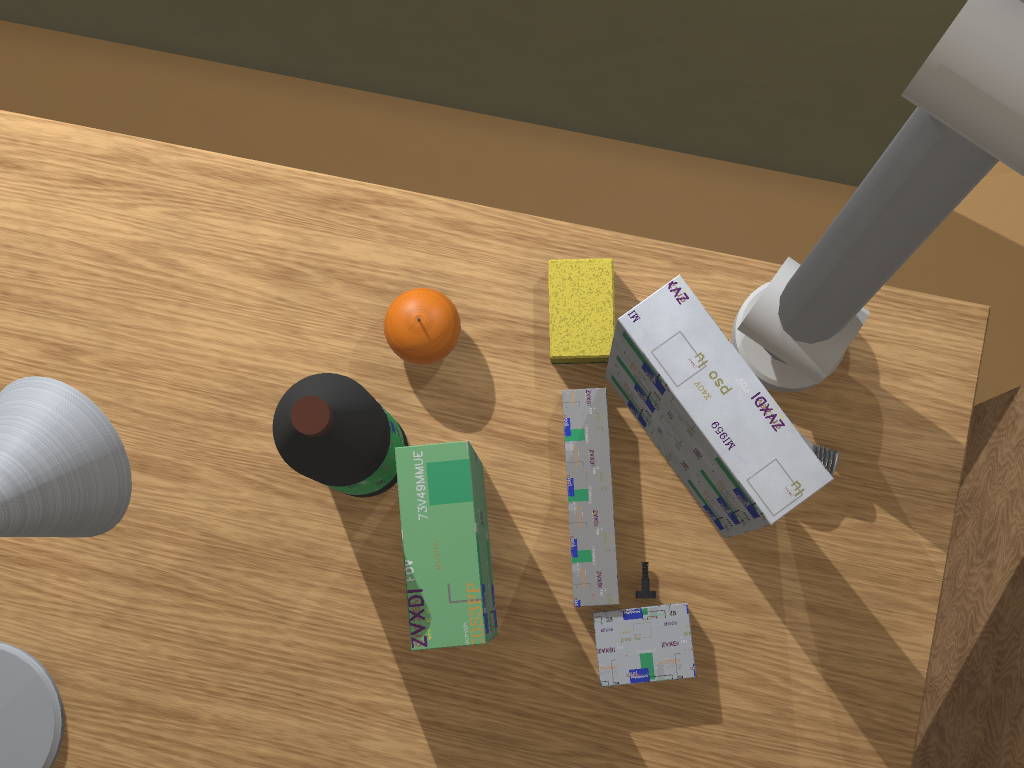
* **farther item, the bolt seen at <645, 584> vs the bottle seen at <338, 435>:** bolt
* **front-most of the box seen at <710, 413>, the sponge seen at <581, 310>:** box
* **camera-to-surface at <591, 595> distance (centimeters):** 136
* **depth reading for the surface at <830, 159> (centimeters):** 207
* **direct distance the sponge seen at <581, 310>–the bottle seen at <338, 435> (centimeters):** 34
* **the surface at <212, 378> depth estimate (centimeters):** 144
* **nearest pick (the surface at <907, 755>, the surface at <693, 400>):** surface at <693, 400>
